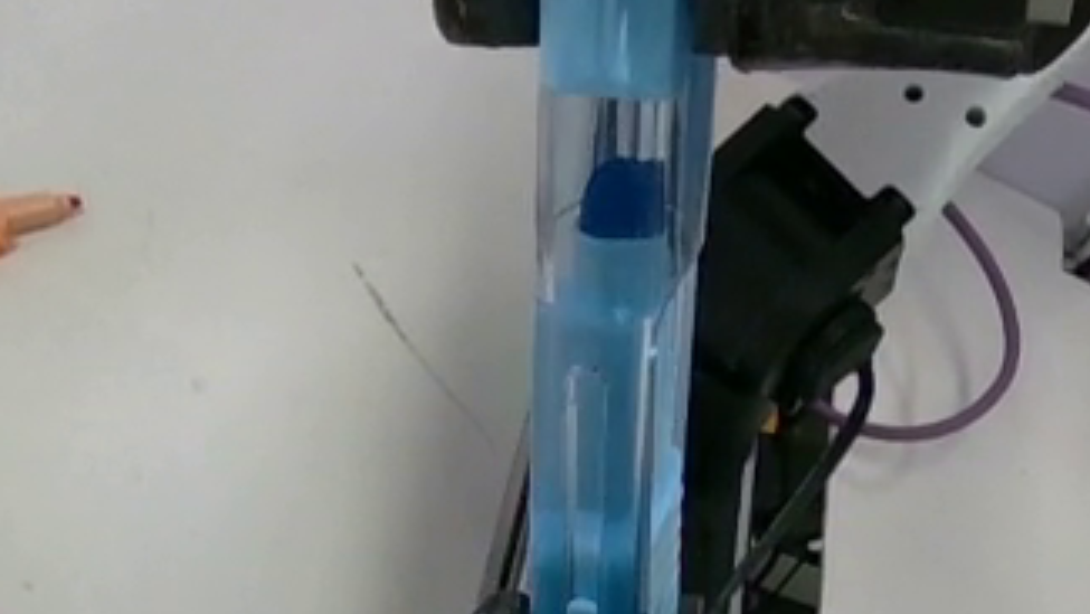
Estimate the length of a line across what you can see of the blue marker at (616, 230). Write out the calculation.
Actual size ≈ 1.3 cm
Opposite edges: (542, 229), (703, 233)
Size in the image = sqrt((703 - 542)^2 + (233 - 229)^2) = 161 px
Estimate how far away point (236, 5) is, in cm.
59.9
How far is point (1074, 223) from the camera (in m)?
0.785
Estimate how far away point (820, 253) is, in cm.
43.3
